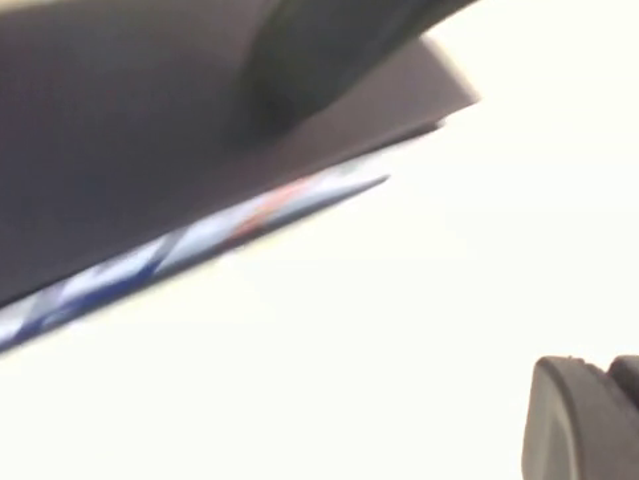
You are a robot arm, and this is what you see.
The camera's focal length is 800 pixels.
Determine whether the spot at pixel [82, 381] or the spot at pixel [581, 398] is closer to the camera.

the spot at pixel [581, 398]

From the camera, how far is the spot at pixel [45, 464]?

18.3 centimetres

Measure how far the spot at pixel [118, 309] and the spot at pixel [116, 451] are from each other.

3.5 centimetres

